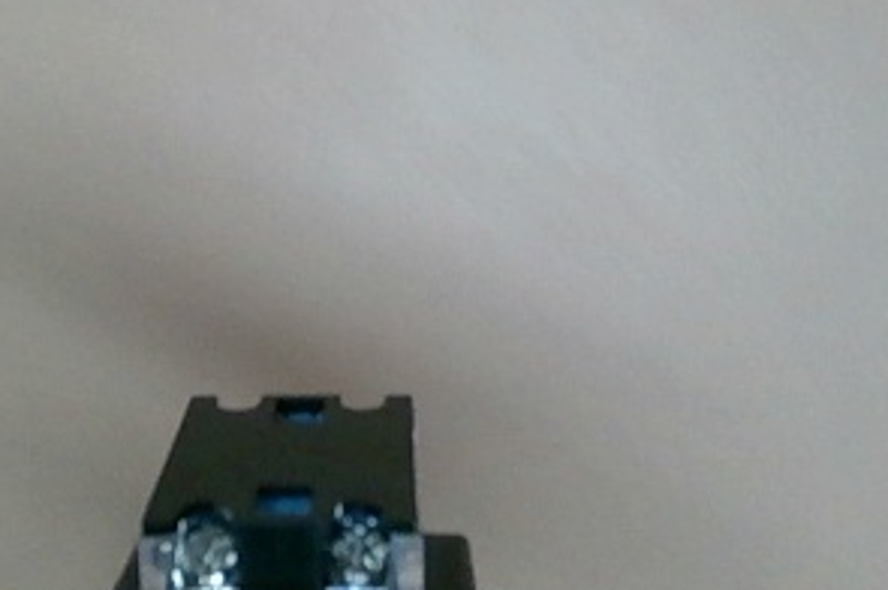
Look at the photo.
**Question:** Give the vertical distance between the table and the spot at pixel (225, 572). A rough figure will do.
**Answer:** 24 cm.

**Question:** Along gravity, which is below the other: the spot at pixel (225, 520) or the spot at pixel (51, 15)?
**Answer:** The spot at pixel (51, 15).

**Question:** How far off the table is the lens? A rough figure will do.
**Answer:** 37 cm.

